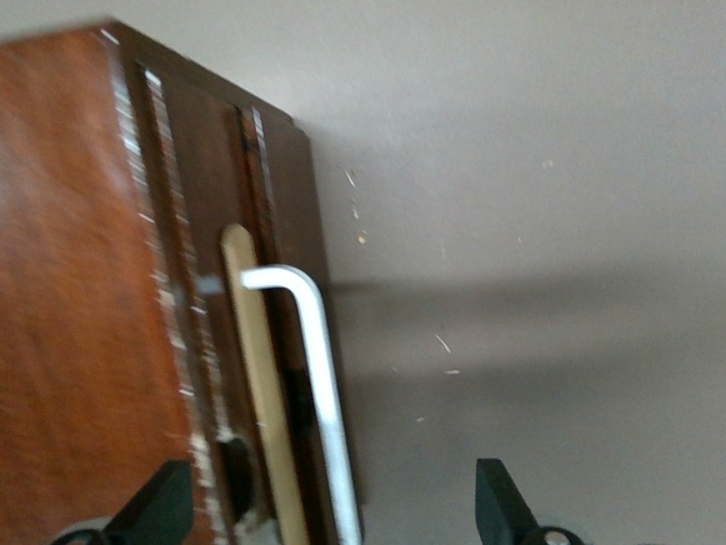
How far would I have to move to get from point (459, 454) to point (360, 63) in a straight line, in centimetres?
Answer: 30.6
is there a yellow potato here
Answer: No.
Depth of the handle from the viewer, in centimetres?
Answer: 22.0
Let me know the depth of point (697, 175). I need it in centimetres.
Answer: 32.8
